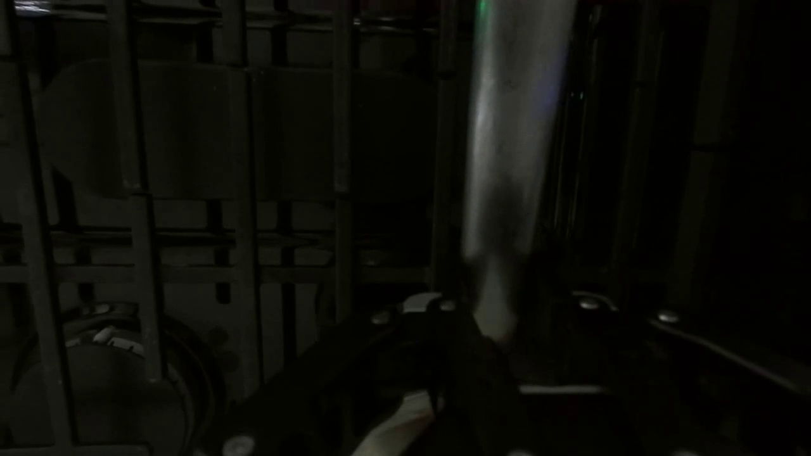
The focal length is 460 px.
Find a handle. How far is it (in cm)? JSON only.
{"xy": [516, 127], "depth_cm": 13.3}
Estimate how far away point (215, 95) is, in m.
0.253
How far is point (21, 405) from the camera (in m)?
0.283
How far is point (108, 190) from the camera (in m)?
0.260
